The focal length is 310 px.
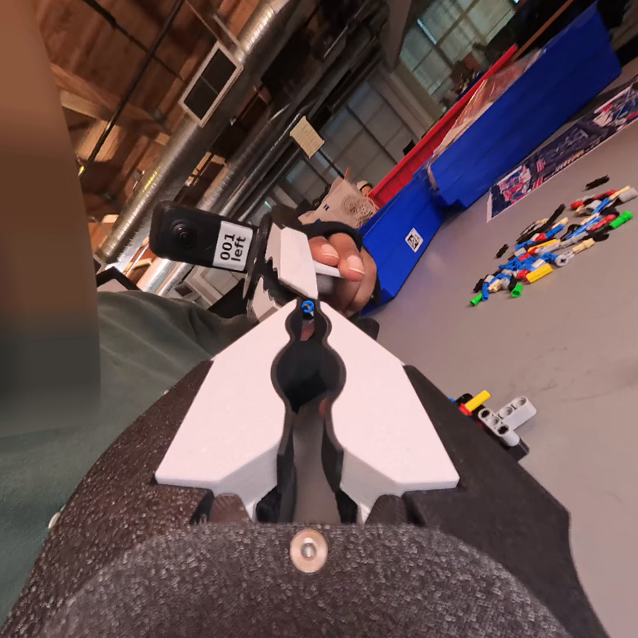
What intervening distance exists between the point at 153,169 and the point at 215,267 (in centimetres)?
409.4

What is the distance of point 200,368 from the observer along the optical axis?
9.1 centimetres

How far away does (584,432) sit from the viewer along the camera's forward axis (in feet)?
0.462

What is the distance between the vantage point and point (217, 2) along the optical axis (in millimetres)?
3249

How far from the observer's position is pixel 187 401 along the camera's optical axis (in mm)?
80

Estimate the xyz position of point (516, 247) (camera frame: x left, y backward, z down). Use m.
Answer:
(-0.188, -0.308, -0.067)

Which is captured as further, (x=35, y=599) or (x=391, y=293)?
(x=391, y=293)

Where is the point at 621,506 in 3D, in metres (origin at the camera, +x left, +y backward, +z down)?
(-0.108, -0.112, 0.068)

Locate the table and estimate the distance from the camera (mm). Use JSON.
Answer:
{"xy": [543, 342], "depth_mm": 200}

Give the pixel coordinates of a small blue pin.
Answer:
[307,307]

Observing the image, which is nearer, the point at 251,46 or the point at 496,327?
the point at 496,327

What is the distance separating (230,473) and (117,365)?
287 millimetres

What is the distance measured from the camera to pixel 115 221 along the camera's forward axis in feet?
13.396

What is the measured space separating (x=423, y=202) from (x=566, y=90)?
9.53 inches

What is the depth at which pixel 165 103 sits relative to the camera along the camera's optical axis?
3.769m

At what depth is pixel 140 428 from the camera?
0.235 feet

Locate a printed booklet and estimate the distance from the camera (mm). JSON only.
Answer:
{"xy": [583, 136], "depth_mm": 417}

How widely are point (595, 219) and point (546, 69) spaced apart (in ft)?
1.293

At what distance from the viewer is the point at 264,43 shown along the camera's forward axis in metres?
3.227

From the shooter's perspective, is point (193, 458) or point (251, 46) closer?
point (193, 458)
